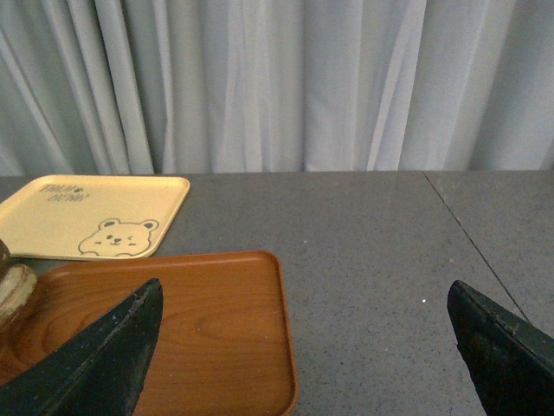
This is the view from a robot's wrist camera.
Depth reading at pixel (241, 305)?
A. 22.3 cm
B. 40.4 cm
B
Relative to the camera, is pixel (333, 328) nearer than pixel (69, 90)?
A. Yes
B. No
A
Which is the more distant of pixel (193, 209) and pixel (36, 317)?
A. pixel (193, 209)
B. pixel (36, 317)
A
Work out how far pixel (325, 85) is from pixel (193, 209).
A. 59.7 cm
B. 30.4 cm
B
For pixel (230, 338) and pixel (325, 85), which is farther from the camera?
A. pixel (325, 85)
B. pixel (230, 338)
A
